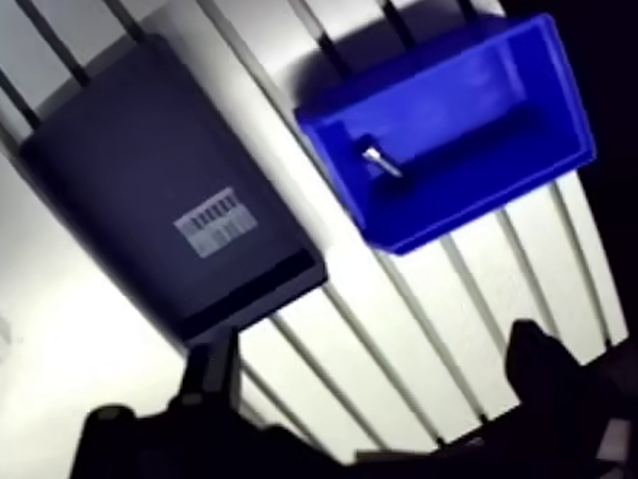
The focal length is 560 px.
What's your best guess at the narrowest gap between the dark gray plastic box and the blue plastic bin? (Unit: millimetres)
36
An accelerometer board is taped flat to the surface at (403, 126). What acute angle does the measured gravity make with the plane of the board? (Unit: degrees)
89
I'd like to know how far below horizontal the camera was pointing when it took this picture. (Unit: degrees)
64
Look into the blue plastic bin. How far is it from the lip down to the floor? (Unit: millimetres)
67
